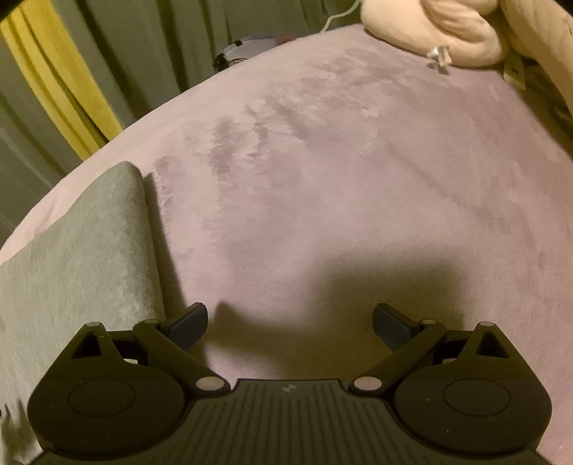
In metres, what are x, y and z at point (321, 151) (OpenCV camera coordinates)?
(0.028, -0.082, 0.233)

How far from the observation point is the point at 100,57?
0.629 m

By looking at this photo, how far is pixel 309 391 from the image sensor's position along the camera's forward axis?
0.179ft

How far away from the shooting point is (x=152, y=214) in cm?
24.0

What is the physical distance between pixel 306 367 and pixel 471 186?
195mm

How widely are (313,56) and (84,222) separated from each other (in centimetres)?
37.3

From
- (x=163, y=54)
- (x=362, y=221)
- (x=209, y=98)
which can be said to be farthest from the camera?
(x=163, y=54)

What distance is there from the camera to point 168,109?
1.143 feet

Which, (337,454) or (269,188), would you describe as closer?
(337,454)

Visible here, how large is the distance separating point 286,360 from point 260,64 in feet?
1.355

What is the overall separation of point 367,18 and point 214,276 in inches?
18.63

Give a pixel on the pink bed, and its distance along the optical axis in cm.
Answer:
(340, 179), 21.5 cm

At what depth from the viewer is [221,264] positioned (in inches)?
7.86

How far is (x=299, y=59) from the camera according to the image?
335 mm

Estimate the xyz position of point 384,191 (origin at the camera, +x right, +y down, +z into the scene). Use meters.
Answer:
(0.075, -0.040, 0.203)

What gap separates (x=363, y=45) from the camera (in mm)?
336

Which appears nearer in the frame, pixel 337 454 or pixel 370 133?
pixel 337 454

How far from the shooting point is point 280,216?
0.688 ft
